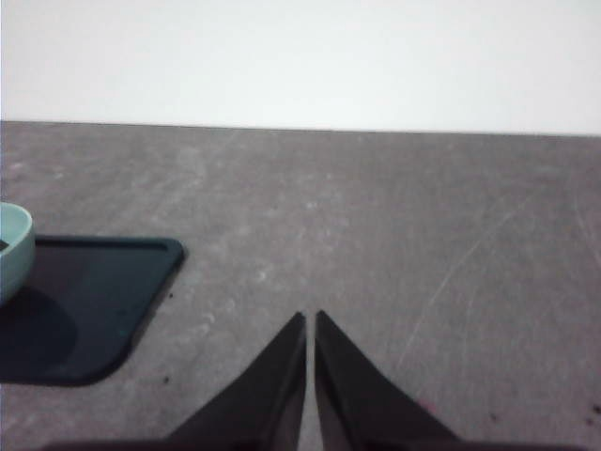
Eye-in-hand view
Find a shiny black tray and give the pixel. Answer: column 104, row 292
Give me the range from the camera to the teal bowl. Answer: 29.0 cm.
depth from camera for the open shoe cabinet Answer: Not visible.
